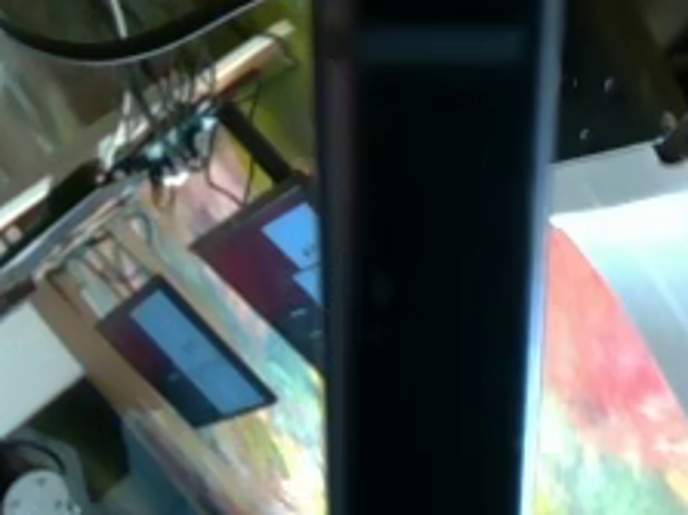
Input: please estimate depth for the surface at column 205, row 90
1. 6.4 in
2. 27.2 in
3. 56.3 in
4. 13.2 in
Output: 3
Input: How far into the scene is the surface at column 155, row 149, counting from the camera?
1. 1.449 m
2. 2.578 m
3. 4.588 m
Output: 1
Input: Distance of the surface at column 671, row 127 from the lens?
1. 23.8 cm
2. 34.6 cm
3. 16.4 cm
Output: 1
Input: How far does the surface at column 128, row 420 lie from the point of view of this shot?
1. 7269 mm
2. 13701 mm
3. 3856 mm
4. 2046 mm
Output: 3
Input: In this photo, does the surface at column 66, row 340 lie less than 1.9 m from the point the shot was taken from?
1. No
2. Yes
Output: 1
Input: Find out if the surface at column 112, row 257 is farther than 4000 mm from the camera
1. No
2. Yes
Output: 1
